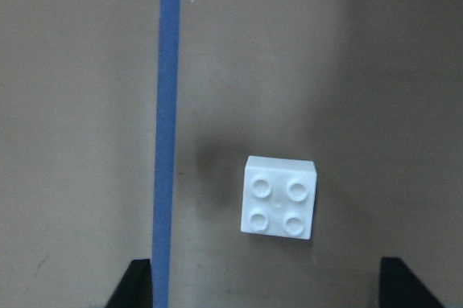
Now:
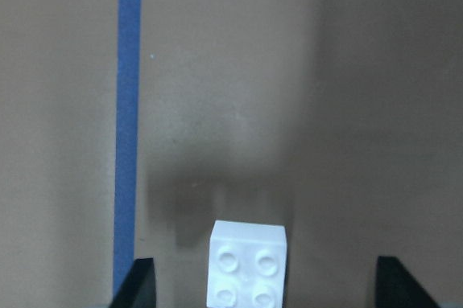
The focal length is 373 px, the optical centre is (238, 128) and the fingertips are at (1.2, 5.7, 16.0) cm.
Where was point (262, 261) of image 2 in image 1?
[294, 188]
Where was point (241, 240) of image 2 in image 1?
[274, 169]
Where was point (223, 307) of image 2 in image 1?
[256, 231]
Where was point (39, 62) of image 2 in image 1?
[88, 7]
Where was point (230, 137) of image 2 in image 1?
[264, 76]
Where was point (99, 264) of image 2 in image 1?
[141, 196]
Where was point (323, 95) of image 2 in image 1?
[354, 37]
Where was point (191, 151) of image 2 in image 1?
[226, 90]
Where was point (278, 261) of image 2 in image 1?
[308, 189]
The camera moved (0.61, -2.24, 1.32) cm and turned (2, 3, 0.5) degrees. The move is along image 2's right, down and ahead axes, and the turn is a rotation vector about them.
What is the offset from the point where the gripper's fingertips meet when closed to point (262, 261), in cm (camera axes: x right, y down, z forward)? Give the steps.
In image 1: (294, 188)
Lens distortion: small
With the camera's turn undone = (294, 188) rotated by (-2, -3, -0.5) degrees = (275, 201)
Parallax in y = 201 - 261 = -60 px
Pixels from centre = 201 - 128 = 73 px
Depth = (focal length * move down - pixels from centre * move ahead) / parallax = (373 * (-2.24) - 73 * 1.32) / (-60) = (-835.52 - 96.36) / (-60) = -931.88 / (-60) = 15.5 cm
Right of the camera = (x - centre x) * depth / focal length = (262 - 238) * 15.5 / 373 = 1.0 cm
Down from the camera = (y - centre y) * depth / focal length = (261 - 128) * 15.5 / 373 = 5.5 cm
Offset = (right, down, depth) - fingertips = (1.0, 5.5, 15.5) - (1.2, 5.7, 16.0) = (-0.2, -0.2, -0.5) cm
Would the fingertips close on that exact spot? yes
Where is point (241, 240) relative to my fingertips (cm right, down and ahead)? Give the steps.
In image 1: (274, 169)
Lens distortion: small
With the camera's turn undone = (274, 169) rotated by (-2, -3, -0.5) degrees = (255, 182)
Parallax in y = 182 - 240 = -58 px
Pixels from centre = 182 - 128 = 54 px
Depth = (focal length * move down - pixels from centre * move ahead) / parallax = (373 * (-2.24) - 54 * 1.32) / (-58) = (-835.52 - 71.28) / (-58) = -906.8 / (-58) = 15.6 cm
Right of the camera = (x - centre x) * depth / focal length = (241 - 238) * 15.6 / 373 = 0.1 cm
Down from the camera = (y - centre y) * depth / focal length = (240 - 128) * 15.6 / 373 = 4.7 cm
Offset = (right, down, depth) - fingertips = (0.1, 4.7, 15.6) - (1.2, 5.7, 16.0) = (-1.1, -1.0, -0.4) cm
Would the fingertips close on that exact spot? maybe
